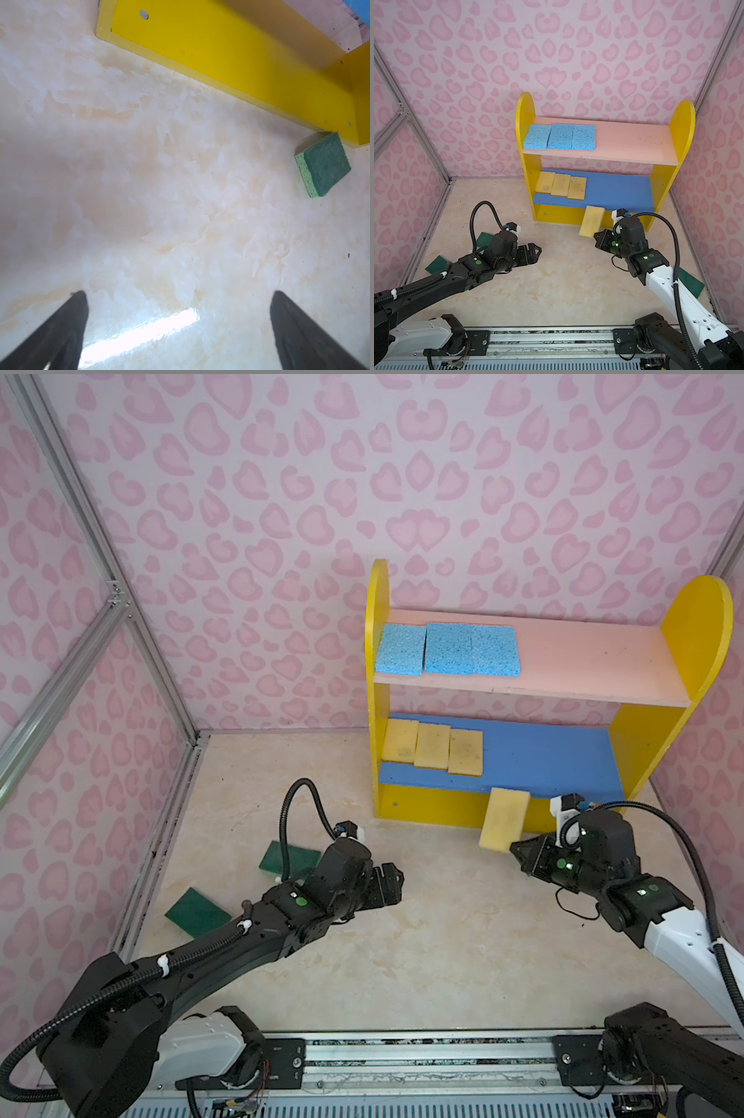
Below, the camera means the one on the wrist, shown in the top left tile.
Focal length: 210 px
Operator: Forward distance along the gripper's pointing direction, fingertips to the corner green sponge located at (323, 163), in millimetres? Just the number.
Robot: 242
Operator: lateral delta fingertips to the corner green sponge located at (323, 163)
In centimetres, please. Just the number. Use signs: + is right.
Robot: +23.4
